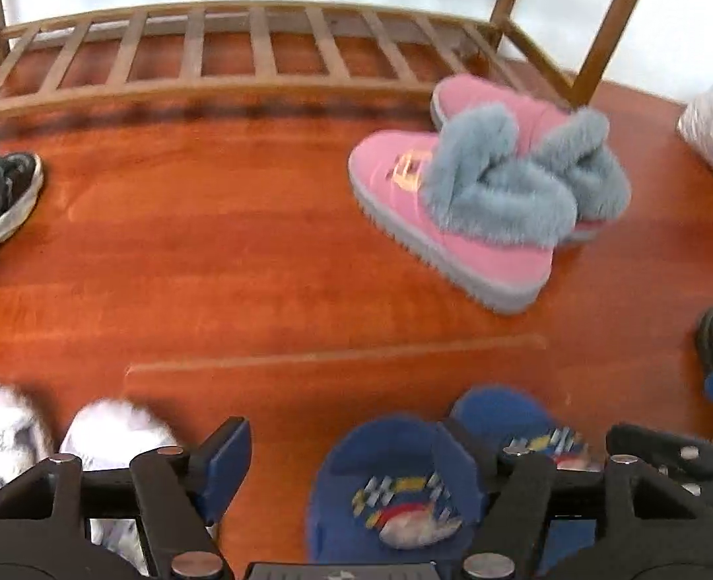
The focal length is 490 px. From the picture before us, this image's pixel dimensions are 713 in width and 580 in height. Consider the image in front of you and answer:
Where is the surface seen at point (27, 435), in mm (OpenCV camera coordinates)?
(-175, 76, 213)

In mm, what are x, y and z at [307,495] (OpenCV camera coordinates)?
(-27, 113, 256)

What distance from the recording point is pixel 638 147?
0.59m

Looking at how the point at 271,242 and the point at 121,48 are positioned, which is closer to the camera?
the point at 271,242

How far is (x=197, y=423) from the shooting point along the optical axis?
270 mm

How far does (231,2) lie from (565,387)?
1.798 ft

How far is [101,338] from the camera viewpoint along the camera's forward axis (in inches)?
11.39

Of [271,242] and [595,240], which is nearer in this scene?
[271,242]

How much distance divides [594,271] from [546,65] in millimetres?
276

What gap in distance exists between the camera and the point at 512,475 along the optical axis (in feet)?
0.29

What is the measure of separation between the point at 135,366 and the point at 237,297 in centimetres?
8.4

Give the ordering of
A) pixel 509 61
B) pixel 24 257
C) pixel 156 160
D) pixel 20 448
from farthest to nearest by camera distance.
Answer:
pixel 509 61 > pixel 156 160 > pixel 24 257 > pixel 20 448

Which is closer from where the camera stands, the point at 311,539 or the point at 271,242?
the point at 311,539

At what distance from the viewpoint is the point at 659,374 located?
0.36 metres

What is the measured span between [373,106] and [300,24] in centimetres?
19.6

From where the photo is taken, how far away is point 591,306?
385 millimetres

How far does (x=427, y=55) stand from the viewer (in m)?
0.61

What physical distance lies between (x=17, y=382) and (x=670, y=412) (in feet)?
1.56

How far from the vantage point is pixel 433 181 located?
32.2 centimetres

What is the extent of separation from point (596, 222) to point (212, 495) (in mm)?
396

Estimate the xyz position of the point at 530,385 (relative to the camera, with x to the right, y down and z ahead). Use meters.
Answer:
(0.122, 0.066, 0.327)

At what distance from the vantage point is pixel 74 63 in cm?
48.7

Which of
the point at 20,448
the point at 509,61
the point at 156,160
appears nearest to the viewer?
the point at 20,448
